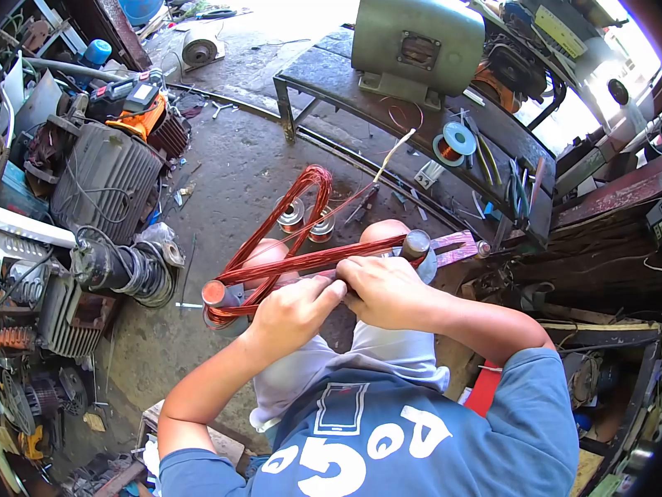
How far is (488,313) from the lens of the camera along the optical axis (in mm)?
283

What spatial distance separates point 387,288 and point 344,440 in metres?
0.224

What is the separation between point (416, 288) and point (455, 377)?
0.855 meters

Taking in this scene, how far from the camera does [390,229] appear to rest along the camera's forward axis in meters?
0.464

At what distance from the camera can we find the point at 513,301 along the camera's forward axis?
0.956 meters

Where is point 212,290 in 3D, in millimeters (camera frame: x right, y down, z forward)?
(-161, 57, 317)

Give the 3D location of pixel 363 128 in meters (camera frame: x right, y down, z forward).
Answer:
(0.147, -0.524, 1.021)

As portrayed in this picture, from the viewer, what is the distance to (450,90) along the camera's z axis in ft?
1.778

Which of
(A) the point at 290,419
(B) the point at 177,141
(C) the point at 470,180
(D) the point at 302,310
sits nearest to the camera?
(D) the point at 302,310

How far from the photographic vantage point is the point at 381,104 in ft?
2.052

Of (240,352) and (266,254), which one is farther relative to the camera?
(266,254)

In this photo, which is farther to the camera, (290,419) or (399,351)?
(399,351)

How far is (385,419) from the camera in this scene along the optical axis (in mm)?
302

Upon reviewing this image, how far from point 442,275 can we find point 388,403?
2.316 ft

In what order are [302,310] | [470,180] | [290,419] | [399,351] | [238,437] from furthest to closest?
[238,437] → [470,180] → [399,351] → [290,419] → [302,310]

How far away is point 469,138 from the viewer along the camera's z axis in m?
0.549

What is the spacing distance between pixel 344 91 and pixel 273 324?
0.649m

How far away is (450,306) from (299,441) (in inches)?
11.15

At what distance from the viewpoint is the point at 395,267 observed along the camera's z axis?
1.028ft

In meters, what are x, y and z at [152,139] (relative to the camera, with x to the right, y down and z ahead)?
(-0.695, -0.437, 0.753)

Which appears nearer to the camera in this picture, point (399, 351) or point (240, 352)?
point (240, 352)

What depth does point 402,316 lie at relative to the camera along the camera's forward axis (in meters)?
0.279

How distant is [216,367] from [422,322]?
276 millimetres
